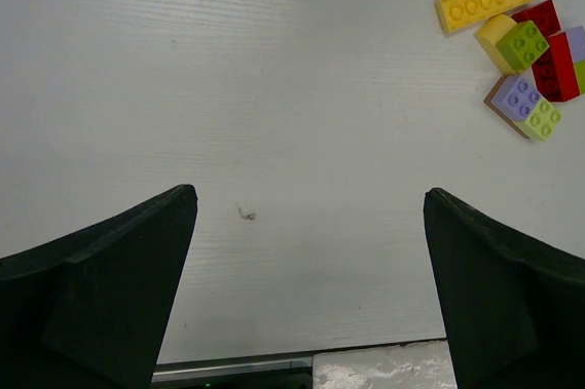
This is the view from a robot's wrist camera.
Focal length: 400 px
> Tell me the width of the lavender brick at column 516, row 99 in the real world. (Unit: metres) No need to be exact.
0.03 metres.
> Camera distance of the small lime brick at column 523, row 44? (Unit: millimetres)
350 millimetres.
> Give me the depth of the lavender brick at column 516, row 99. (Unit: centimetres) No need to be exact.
37 centimetres.
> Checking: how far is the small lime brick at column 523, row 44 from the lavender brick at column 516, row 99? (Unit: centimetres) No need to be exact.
5 centimetres.
